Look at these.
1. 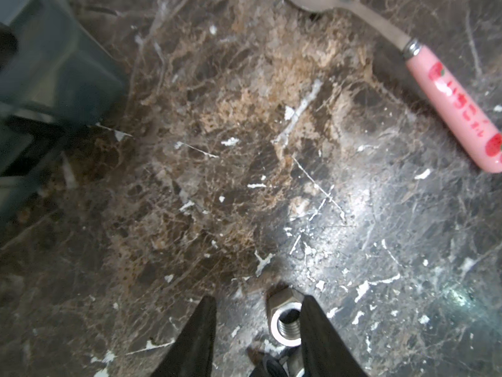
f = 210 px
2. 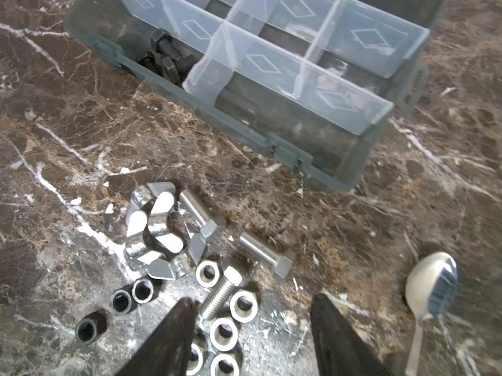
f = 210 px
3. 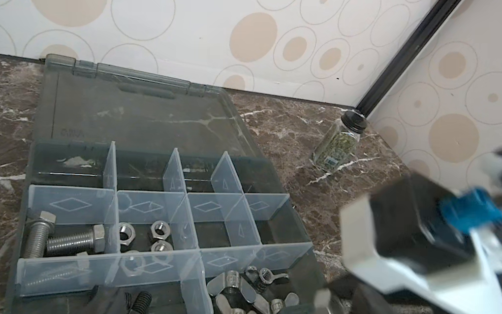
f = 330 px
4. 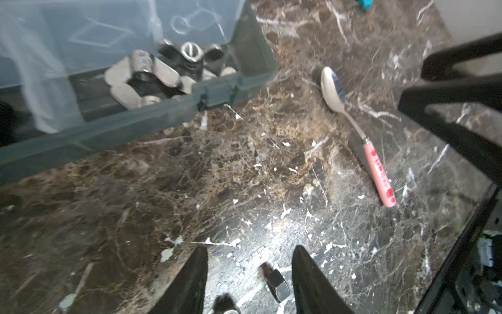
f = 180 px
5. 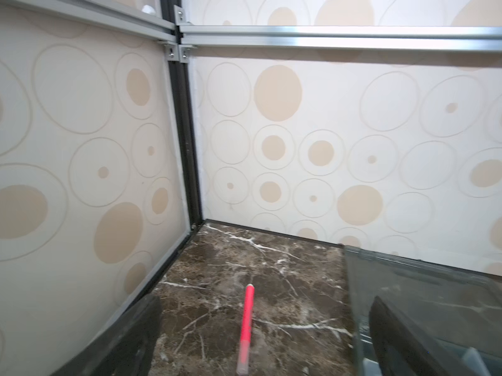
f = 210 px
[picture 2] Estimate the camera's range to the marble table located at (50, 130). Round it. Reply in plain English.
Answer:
The scene depth at the marble table located at (50, 130) is 24 centimetres.
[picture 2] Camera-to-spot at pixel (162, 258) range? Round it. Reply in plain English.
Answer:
The distance between the lens and the spot at pixel (162, 258) is 20 centimetres.
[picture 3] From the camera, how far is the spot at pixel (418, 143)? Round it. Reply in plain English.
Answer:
The distance between the lens and the spot at pixel (418, 143) is 85 centimetres.
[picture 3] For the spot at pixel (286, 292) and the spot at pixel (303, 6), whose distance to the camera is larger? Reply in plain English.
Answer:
Between the spot at pixel (286, 292) and the spot at pixel (303, 6), the more distant from the lens is the spot at pixel (303, 6).
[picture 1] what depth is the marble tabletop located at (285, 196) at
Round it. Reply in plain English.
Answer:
Judging by eye, the marble tabletop located at (285, 196) is 12 centimetres from the camera.
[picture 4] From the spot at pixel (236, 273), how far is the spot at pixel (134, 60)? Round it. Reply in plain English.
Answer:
The distance separating the spot at pixel (236, 273) and the spot at pixel (134, 60) is roughly 19 centimetres.
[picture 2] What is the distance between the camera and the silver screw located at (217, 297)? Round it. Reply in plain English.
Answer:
In camera coordinates, the silver screw located at (217, 297) has a depth of 18 centimetres.
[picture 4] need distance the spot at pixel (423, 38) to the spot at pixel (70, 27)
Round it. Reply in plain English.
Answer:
From the spot at pixel (423, 38) to the spot at pixel (70, 27) it is 50 centimetres.
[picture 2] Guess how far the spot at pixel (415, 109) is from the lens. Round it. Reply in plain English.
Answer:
Measured from the camera, the spot at pixel (415, 109) is 21 centimetres away.
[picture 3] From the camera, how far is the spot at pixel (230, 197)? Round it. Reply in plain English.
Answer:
Along the camera's viewing axis, the spot at pixel (230, 197) is 39 centimetres out.
